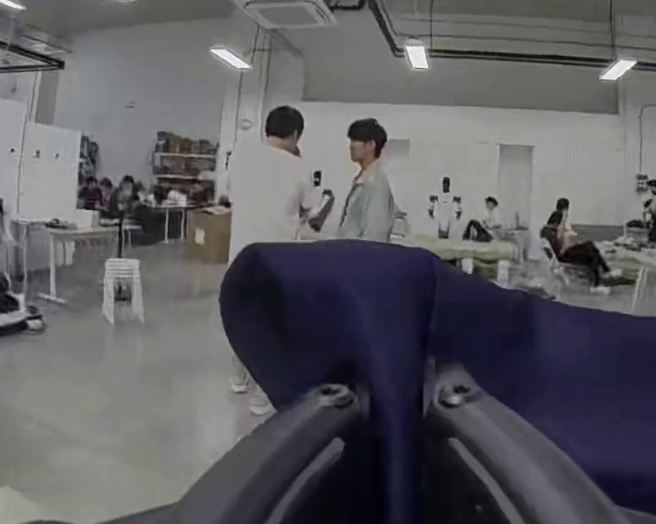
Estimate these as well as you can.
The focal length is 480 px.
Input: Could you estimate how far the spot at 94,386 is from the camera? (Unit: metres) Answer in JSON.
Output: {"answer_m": 2.846}
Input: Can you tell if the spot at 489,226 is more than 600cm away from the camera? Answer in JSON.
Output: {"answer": true}
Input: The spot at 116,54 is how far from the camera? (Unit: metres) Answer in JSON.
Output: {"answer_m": 9.742}
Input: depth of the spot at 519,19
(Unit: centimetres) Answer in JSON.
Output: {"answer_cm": 825.8}
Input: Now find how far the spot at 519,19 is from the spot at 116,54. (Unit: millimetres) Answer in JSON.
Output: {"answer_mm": 8857}
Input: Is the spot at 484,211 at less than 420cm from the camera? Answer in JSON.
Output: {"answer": false}
